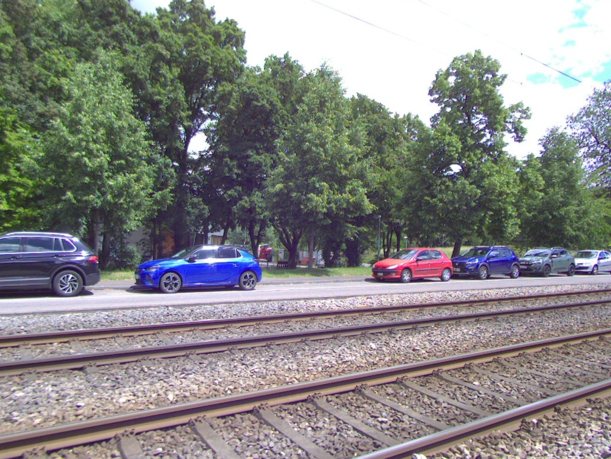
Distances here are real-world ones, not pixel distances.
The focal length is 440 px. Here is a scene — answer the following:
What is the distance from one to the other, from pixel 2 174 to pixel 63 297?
9.49 metres

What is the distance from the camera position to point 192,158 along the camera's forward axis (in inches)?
1148

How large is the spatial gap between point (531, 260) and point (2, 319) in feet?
80.5

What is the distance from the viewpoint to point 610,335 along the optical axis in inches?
335

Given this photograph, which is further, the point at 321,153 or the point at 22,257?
the point at 321,153

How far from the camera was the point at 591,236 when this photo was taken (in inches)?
1434

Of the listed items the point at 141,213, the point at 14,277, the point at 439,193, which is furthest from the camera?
the point at 439,193

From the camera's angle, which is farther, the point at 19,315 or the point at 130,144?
the point at 130,144

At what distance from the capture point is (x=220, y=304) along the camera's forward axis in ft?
30.9

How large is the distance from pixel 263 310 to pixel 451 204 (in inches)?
720

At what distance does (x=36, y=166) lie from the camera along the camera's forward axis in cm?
1444

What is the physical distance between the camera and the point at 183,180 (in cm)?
2943

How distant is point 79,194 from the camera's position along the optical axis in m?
14.2

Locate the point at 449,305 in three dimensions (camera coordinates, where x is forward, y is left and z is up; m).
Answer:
(11.60, -3.69, -1.87)

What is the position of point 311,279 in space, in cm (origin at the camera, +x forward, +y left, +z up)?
(1790, -21, -196)

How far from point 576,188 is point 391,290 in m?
25.4

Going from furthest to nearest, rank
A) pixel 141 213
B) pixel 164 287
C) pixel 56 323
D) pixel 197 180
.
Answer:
pixel 197 180 > pixel 141 213 > pixel 164 287 > pixel 56 323

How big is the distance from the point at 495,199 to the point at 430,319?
752 inches

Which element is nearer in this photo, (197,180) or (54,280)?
(54,280)

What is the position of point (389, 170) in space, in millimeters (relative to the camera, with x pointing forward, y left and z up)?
(30637, -5636, 3857)

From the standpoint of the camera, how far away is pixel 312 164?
2019 centimetres

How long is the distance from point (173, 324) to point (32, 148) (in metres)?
11.1

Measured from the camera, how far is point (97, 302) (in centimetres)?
970
